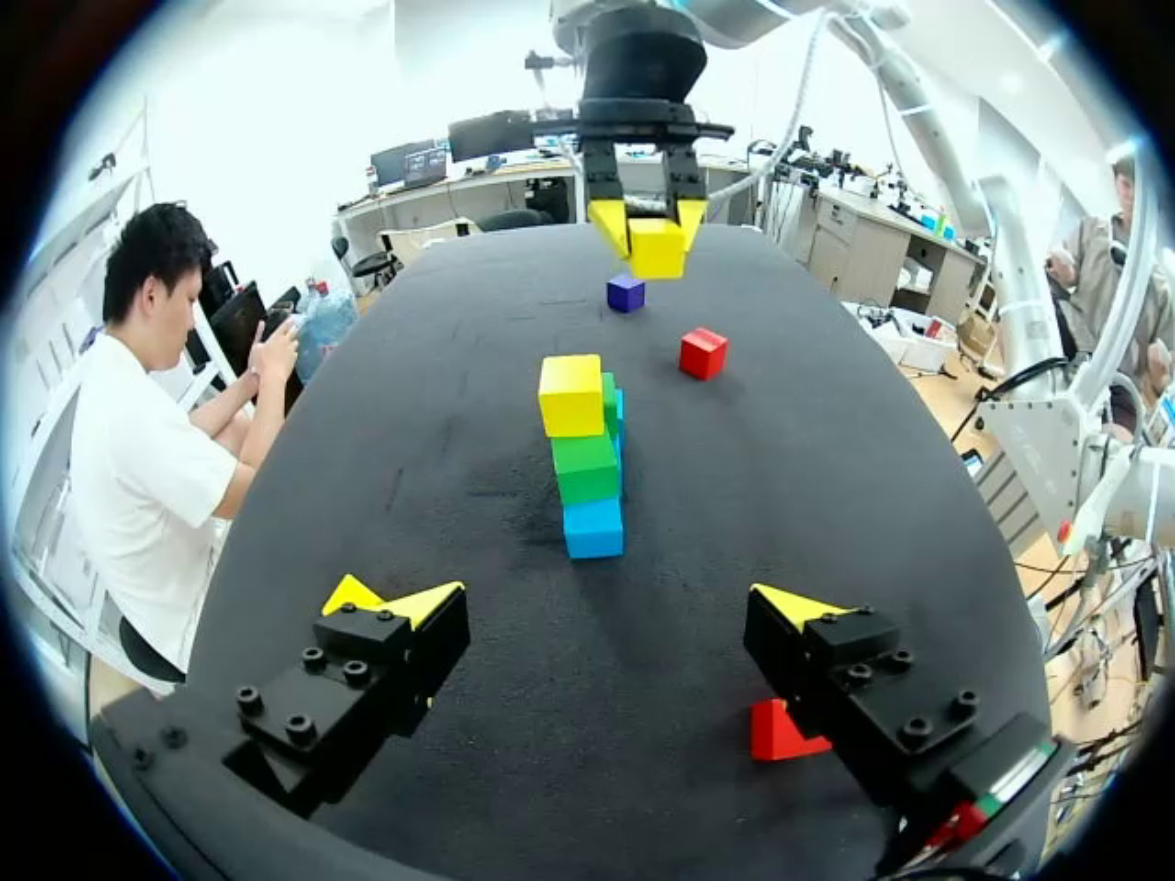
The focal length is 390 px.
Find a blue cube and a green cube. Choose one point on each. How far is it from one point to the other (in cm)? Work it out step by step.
Blue cube: at (593, 524), depth ~ 20.2 cm
Green cube: at (584, 459), depth ~ 19.3 cm
Difference across the image ~ 3.5 cm
Depth difference = 20.2 - 19.3 = 0.9 cm
Straight-line distance = sqrt(difference across the image**2 + depth difference**2) = sqrt(3.5**2 + 0.9**2) = 3.6 cm
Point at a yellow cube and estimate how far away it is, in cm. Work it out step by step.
Position in the image: (573, 377)
Edges: (569, 357), (573, 436)
Size in the image = sqrt((573 - 569)**2 + (436 - 357)**2) = 79 px
Actual size ~ 4.1 cm
Depth = focal length * actual size / size in the image = 390 * 4.1 / 79 = 20.2 cm
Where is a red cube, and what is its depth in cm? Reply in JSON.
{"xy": [704, 349], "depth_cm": 30.7}
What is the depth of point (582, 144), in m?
0.187
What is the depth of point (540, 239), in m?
0.615
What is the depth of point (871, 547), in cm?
21.1
